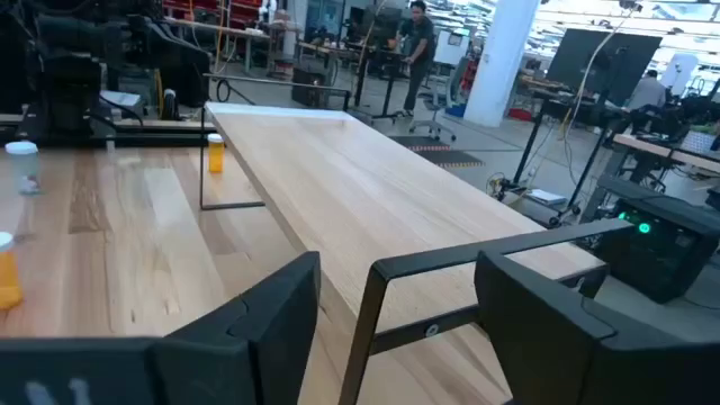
Question: Which of these two is further from the camera: the point at 97,246, the point at 446,152?
Answer: the point at 446,152

Question: Which of these two is further from the camera: the point at 169,307, the point at 147,217?
Answer: the point at 147,217

Question: Which of these two is further from the camera: the point at 136,325, the point at 638,77?
Answer: the point at 638,77

Question: how far away is the point at 97,246 from the point at 169,307
Answer: about 0.131 meters

Question: In this picture, how far from the camera is the point at 329,198?
Answer: about 0.260 meters

Question: Find the distance between the point at 638,77 and the point at 136,325.
Answer: about 3.526 meters

Question: Report the point-to-point distance between the point at 329,198 and the point at 446,152.
Answer: about 4.297 meters

